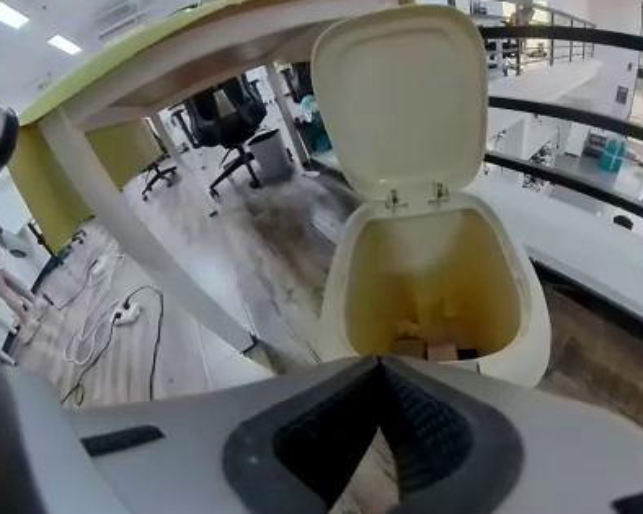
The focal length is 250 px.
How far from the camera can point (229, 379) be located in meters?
0.711

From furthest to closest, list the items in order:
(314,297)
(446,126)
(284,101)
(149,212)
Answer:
(149,212) > (284,101) > (314,297) > (446,126)

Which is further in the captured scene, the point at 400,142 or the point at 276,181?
the point at 276,181

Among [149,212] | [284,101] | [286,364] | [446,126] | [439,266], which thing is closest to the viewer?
[446,126]

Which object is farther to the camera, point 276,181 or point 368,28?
point 276,181

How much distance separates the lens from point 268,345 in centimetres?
74.3

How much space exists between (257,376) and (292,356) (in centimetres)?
12.1

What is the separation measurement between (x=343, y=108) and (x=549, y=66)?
442.0 centimetres

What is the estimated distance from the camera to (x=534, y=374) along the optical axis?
140mm

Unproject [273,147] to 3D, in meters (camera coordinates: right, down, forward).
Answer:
(-0.339, -0.717, 1.573)

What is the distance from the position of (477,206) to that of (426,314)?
0.300m

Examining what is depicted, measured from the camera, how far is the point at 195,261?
49.98 inches

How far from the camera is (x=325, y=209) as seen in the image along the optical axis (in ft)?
3.792

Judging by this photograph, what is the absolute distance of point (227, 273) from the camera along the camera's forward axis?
1084 millimetres

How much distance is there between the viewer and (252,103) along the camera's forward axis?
146.3 centimetres

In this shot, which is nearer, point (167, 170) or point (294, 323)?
point (294, 323)

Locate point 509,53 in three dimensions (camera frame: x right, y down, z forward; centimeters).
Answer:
(197.6, -230.1, 168.1)

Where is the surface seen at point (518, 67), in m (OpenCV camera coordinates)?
(2.148, -2.205, 1.766)

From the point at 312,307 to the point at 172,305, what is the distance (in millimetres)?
721

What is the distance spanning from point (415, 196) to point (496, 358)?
0.236 metres

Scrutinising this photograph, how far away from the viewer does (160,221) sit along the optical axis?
1.989m

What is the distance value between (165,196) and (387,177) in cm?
286.5

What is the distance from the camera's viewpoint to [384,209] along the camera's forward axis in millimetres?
340
